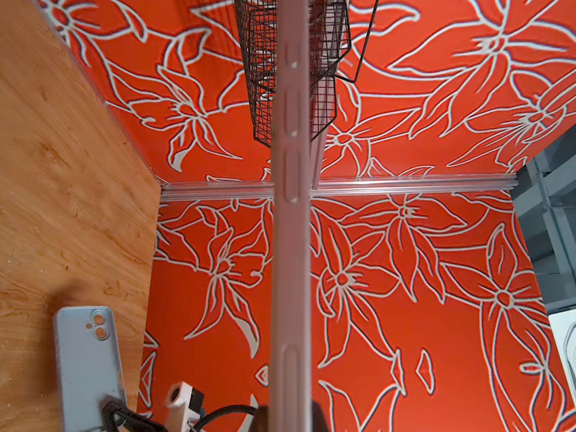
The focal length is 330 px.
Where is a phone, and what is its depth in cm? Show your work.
Position in the image: (83, 325)
Edges: (58, 376), (121, 371)
Span in pixels = √((121 − 58)² + (376 − 371)²) = 63 px
Actual span ≈ 8.2 cm
Depth = focal length × actual span / span in pixels = 330 × 8.2 / 63 = 43.0 cm
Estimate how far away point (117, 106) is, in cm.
62.1
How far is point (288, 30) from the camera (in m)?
0.081
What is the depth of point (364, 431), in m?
0.707
